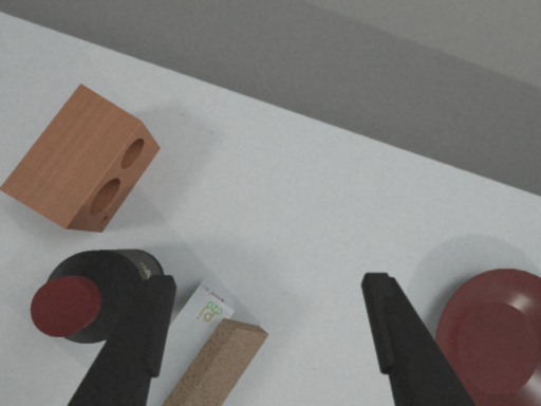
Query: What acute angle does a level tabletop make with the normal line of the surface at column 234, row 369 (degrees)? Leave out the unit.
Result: 28
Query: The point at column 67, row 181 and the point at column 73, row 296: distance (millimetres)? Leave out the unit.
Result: 98
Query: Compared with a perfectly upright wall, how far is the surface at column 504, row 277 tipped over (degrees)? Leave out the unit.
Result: 61
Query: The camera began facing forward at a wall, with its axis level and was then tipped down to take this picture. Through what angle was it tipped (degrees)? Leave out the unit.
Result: 80
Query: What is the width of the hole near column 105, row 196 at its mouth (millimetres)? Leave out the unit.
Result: 35
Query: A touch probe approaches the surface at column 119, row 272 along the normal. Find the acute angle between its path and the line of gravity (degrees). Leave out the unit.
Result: 58
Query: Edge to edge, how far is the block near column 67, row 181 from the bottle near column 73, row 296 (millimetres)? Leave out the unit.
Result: 22
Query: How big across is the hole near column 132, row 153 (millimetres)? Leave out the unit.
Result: 28
